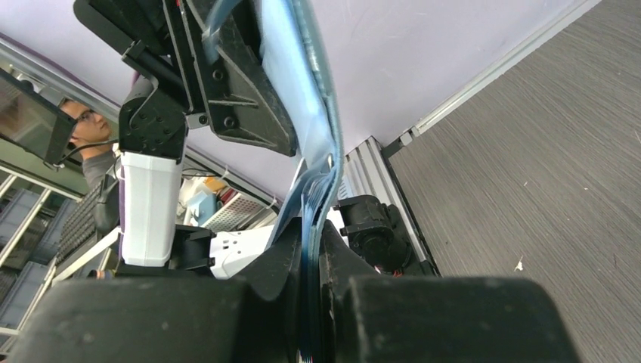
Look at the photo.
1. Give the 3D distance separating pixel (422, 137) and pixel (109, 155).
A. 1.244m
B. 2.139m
A
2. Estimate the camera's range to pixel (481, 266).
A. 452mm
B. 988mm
A
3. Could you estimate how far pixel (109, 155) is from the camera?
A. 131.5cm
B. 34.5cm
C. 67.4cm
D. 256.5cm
A
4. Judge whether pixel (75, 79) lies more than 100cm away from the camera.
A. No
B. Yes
A
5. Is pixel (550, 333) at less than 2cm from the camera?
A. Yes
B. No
B
